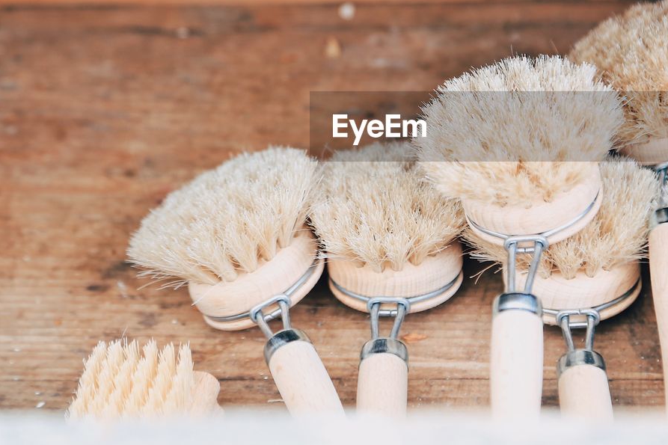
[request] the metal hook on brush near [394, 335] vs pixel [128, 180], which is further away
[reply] pixel [128, 180]
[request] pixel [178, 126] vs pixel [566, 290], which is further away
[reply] pixel [178, 126]
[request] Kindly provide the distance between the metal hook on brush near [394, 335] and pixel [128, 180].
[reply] about 0.178 meters
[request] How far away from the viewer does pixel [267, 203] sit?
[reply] about 0.433 meters
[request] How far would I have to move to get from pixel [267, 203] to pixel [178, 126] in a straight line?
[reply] about 0.150 meters
